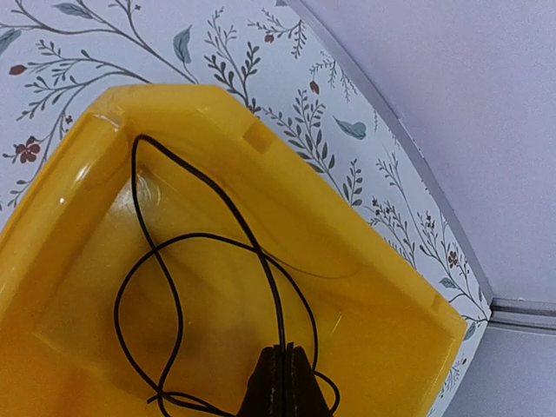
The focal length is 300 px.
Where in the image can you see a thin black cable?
(155,252)

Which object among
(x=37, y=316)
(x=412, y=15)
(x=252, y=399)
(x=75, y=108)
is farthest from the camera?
(x=412, y=15)

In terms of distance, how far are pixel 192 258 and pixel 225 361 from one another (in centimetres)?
5.7

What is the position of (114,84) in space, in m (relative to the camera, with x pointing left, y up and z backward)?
(0.084, 0.062, -0.125)

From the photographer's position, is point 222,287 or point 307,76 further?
point 307,76

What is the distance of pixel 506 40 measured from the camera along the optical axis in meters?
0.128

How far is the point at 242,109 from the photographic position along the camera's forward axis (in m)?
0.070

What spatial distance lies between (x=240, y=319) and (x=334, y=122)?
0.131 meters

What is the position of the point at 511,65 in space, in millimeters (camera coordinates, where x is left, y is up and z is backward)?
(-152, 92, -137)

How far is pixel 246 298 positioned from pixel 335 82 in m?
0.150

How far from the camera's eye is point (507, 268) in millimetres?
260

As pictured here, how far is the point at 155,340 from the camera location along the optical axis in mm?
122

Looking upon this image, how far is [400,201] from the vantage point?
20.6 centimetres

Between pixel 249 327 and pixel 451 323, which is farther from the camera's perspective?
pixel 249 327

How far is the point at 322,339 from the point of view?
160 millimetres

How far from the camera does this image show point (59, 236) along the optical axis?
0.082 m

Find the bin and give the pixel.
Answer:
(365, 296)

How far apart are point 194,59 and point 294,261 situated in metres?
0.119

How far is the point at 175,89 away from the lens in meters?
0.073
